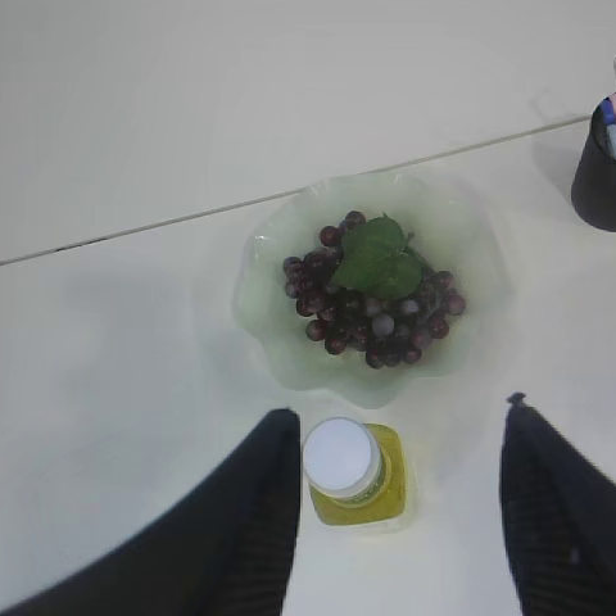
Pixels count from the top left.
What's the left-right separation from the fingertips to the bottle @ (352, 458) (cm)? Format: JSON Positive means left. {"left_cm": 2.2}
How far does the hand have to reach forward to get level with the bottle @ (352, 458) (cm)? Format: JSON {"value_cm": 17.7}
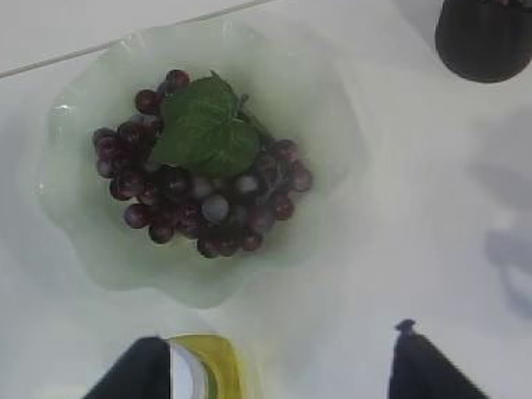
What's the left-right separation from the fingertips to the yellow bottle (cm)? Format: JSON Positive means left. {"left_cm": 2.7}
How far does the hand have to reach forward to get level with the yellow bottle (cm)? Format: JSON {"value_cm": 16.8}
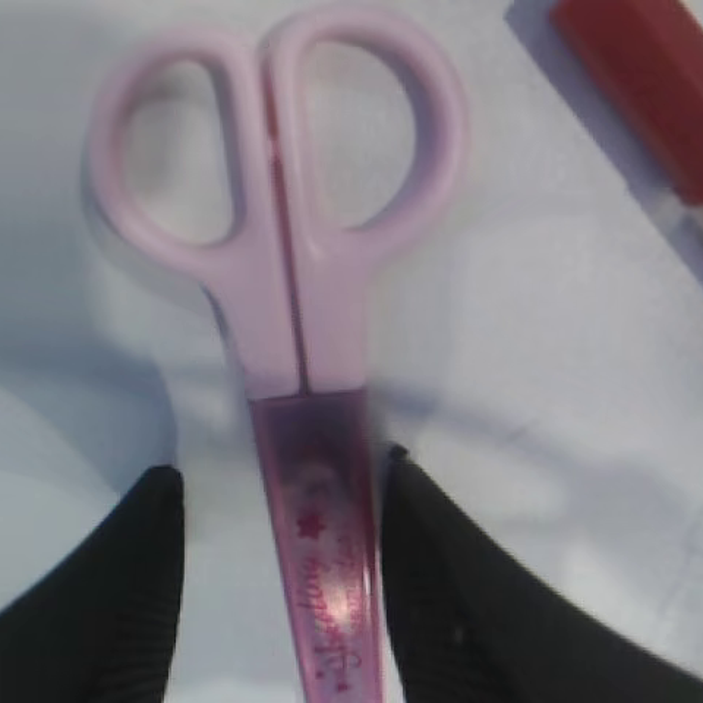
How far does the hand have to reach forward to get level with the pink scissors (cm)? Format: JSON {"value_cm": 0.6}
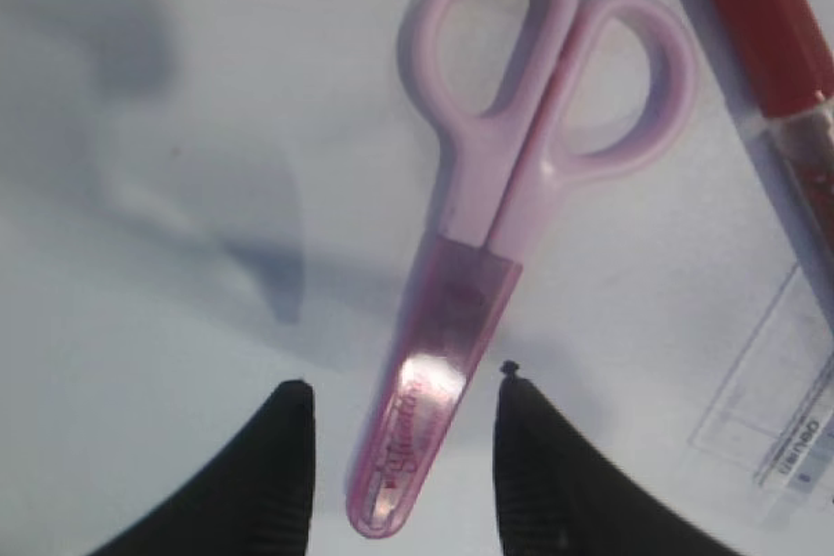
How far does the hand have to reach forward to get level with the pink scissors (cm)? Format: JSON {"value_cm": 3.2}
